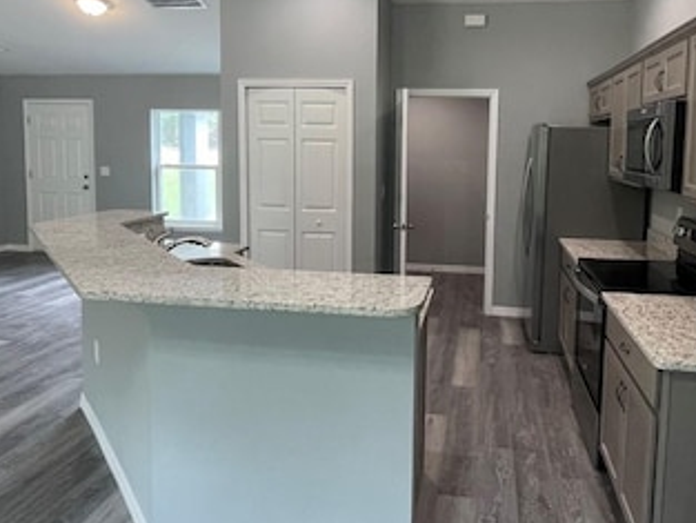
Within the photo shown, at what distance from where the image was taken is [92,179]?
7.92 metres

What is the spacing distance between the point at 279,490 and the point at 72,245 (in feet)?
4.63

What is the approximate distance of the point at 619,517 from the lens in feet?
7.93

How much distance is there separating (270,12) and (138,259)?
2.85m

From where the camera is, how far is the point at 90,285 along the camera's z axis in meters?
1.94

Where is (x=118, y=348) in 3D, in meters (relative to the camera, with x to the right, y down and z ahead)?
(-0.99, 0.36, 2.66)

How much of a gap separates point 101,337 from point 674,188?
9.58 ft

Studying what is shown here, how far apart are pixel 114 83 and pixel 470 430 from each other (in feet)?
22.2

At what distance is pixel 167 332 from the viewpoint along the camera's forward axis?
6.96 ft

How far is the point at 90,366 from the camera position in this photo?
330cm

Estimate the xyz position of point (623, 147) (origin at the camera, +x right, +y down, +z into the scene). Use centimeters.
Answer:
(174, -72, 324)

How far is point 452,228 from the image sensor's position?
666 cm

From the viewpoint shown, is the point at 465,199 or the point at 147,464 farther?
the point at 465,199

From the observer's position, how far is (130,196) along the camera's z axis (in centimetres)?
788

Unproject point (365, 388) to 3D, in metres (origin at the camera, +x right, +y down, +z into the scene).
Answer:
(0.08, 0.41, 1.96)

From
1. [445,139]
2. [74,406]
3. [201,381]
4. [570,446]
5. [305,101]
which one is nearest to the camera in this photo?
[201,381]

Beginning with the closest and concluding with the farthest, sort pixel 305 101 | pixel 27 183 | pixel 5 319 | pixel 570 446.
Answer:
1. pixel 570 446
2. pixel 305 101
3. pixel 5 319
4. pixel 27 183

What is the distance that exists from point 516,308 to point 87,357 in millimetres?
3505

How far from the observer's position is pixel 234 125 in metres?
4.67

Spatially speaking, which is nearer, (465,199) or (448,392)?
(448,392)

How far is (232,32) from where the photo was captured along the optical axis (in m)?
4.47

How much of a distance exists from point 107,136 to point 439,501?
6922 mm

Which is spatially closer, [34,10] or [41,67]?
[34,10]
